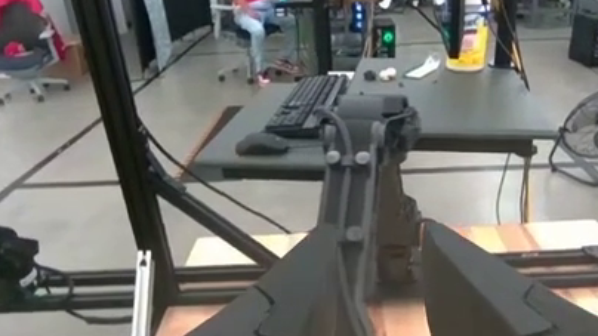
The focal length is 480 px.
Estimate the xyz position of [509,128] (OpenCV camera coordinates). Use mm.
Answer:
(440, -83, 961)

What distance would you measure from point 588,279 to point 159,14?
19.274ft

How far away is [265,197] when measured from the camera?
2.812 meters

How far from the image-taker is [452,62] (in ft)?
4.455

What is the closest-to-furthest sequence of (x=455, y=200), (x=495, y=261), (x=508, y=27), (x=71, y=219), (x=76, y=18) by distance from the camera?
(x=495, y=261), (x=76, y=18), (x=508, y=27), (x=455, y=200), (x=71, y=219)

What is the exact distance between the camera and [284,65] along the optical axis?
515.5 centimetres

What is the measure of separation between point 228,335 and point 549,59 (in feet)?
20.077

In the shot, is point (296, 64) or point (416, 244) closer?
point (416, 244)

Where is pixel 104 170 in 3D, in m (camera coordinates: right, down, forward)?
(-1.389, 0.021, 3.557)

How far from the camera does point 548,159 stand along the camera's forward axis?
3.088 m

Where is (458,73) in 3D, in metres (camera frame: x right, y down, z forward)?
(0.458, -0.271, 1.335)

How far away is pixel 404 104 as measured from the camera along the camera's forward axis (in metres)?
0.466

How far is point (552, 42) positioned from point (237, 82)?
13.398ft

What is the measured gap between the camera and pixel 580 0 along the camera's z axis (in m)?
5.245

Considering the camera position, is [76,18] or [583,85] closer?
[76,18]

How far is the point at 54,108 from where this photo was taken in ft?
16.583

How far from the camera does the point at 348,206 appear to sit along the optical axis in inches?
14.38

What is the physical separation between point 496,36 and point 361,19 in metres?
3.732

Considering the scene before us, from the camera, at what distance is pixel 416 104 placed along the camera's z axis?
3.685 feet

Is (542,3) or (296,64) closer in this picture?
(296,64)

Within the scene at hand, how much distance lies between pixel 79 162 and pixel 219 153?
300.0 cm

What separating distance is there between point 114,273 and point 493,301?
864 millimetres

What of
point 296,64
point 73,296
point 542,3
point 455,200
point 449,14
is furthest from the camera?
point 542,3
